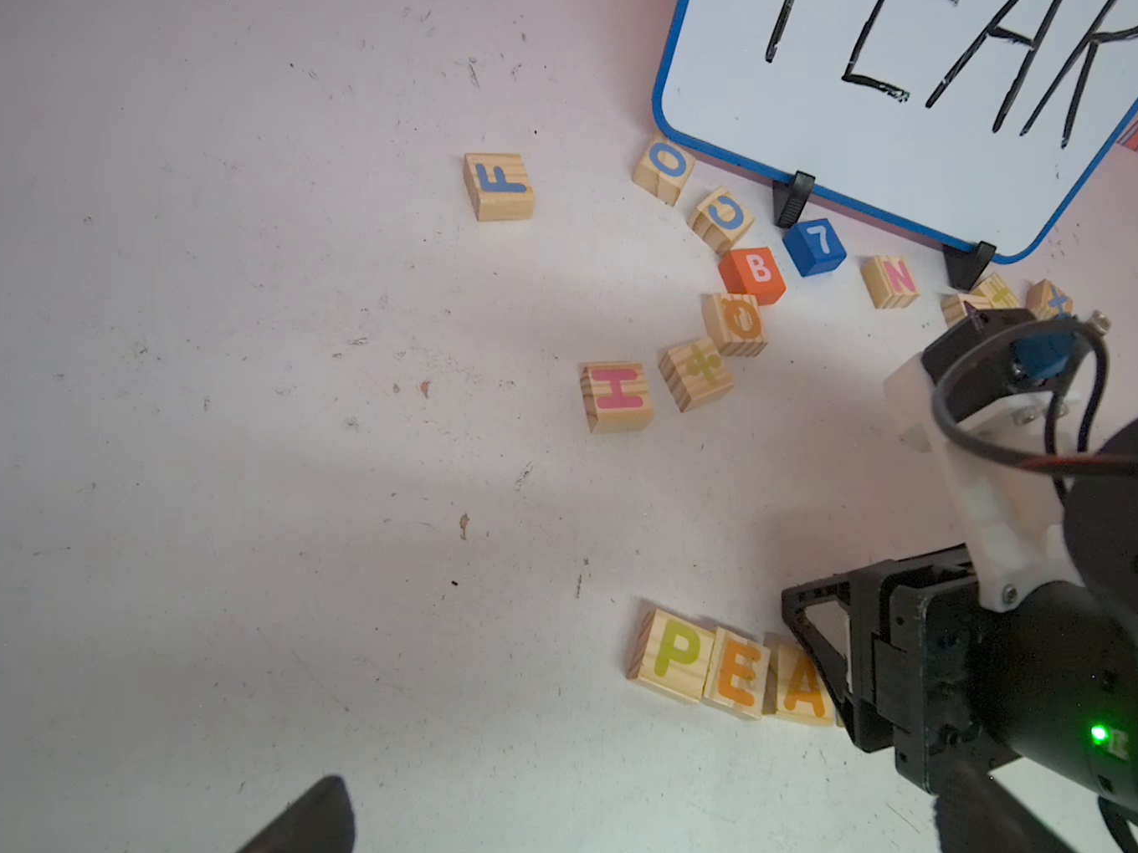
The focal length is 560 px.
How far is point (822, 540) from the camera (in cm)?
30.2
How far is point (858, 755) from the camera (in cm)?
26.9
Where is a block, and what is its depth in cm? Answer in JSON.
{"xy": [494, 171], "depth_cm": 29.1}
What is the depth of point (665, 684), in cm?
23.5
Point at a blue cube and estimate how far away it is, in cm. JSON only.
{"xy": [812, 243], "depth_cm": 35.5}
